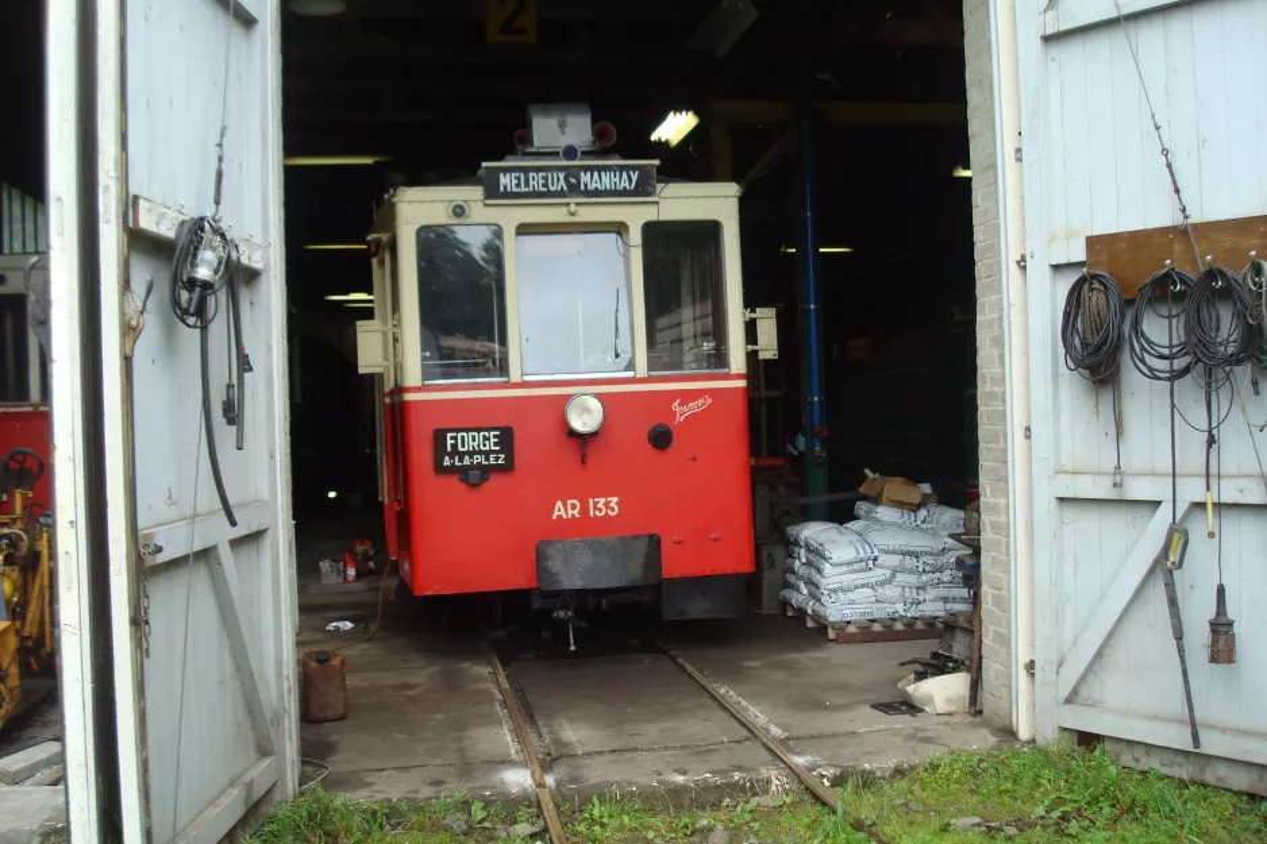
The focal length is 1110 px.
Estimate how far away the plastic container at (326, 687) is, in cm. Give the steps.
Edge pixels: (320, 650), (324, 722)
True span ≈ 38.7 cm
Span in pixels = √((324 − 320)² + (722 − 650)²) = 72 px
Distance = focal length × true span / span in pixels = 1110 × 38.7 / 72 = 596.6 cm
